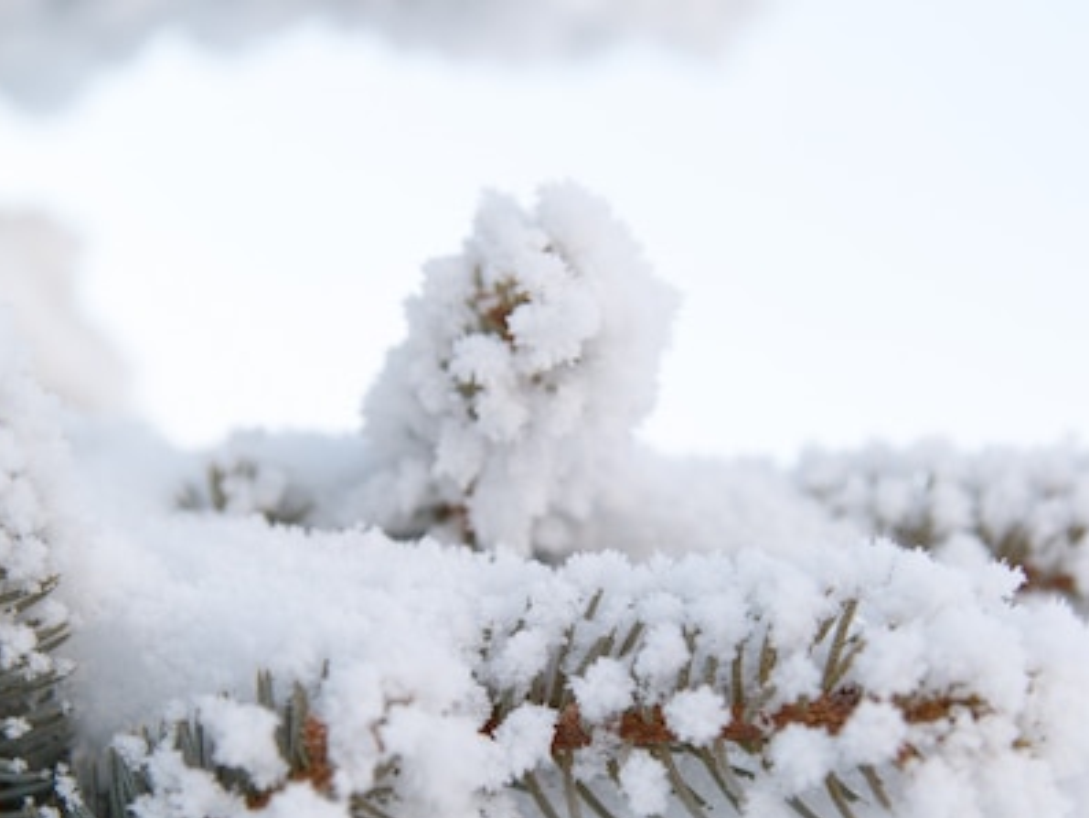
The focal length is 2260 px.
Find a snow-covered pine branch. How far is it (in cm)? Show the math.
Position in the image: (517, 377)
Edge pixels: (437, 536), (604, 204)
Span in pixels = sqrt((604 - 437)^2 + (536 - 204)^2) = 372 px
Real span ≈ 6.5 cm
Distance from the camera = focal length * real span / span in pixels = 2260 * 6.5 / 372 = 39.5 cm
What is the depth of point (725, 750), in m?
0.321
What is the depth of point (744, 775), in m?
0.324
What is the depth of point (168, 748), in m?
0.322
